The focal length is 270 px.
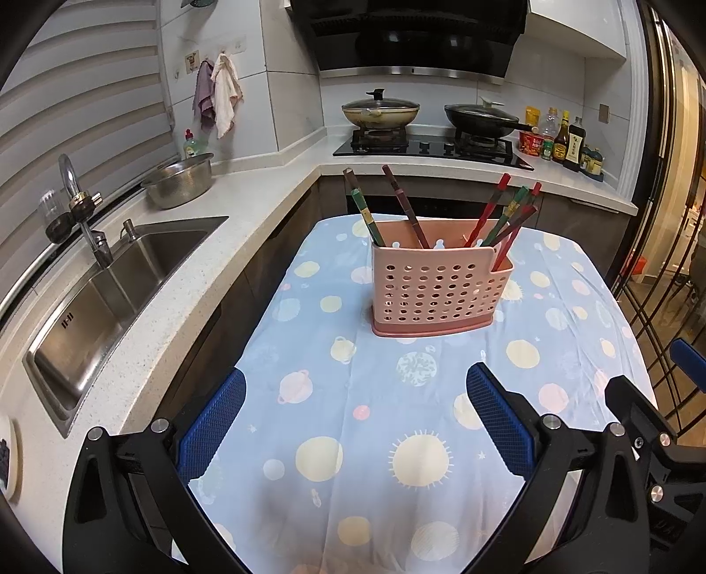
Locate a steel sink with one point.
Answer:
(101,300)

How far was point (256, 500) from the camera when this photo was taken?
20.6 centimetres

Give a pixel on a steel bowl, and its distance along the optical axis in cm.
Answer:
(178, 185), 66.7 cm

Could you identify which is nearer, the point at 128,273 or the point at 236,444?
the point at 236,444

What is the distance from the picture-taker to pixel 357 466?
0.788 ft

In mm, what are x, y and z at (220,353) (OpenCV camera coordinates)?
(-233, 118, 427)

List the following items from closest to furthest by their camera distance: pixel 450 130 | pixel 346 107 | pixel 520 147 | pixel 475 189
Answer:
pixel 475 189 < pixel 346 107 < pixel 520 147 < pixel 450 130

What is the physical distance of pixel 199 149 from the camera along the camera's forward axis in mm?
821

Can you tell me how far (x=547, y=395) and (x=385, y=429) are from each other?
219 mm

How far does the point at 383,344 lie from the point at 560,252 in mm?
484

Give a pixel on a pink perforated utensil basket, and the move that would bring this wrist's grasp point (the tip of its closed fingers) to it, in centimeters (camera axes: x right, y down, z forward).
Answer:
(434, 287), offset (9.6, -3.4, 18.1)

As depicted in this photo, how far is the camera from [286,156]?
0.87 meters

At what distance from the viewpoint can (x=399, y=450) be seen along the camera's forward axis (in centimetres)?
25.0

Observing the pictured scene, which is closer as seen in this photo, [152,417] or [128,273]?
[152,417]

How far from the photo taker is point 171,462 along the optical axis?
0.05 metres

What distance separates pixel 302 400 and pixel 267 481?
0.11 meters

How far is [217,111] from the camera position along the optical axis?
67.9 cm

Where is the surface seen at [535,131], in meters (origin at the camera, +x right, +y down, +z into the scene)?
(0.932, -0.791, 0.988)

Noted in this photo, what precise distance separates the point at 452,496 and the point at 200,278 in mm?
466

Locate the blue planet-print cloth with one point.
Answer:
(366, 424)

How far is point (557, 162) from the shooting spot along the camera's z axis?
3.075 feet
